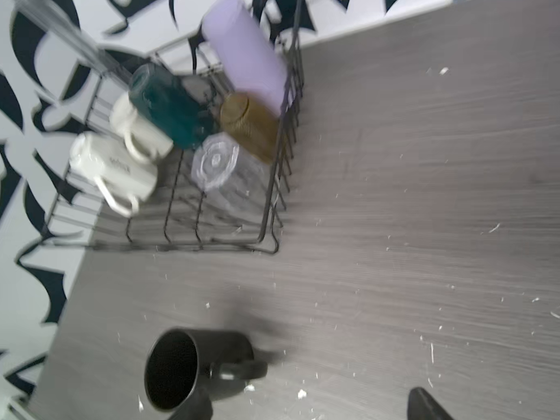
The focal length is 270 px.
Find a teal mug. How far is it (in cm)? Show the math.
Pixel: (168, 108)
Opposite edges: (153, 123), (186, 90)
Apparent size = √((186 - 153)² + (123 - 90)²) = 47 px
Actual size ≈ 7.1 cm
Depth = focal length × actual size / apparent size = 270 × 7.1 / 47 = 40.8 cm
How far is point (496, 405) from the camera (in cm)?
24.2
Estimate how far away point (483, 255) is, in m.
0.279
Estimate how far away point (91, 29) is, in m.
0.595
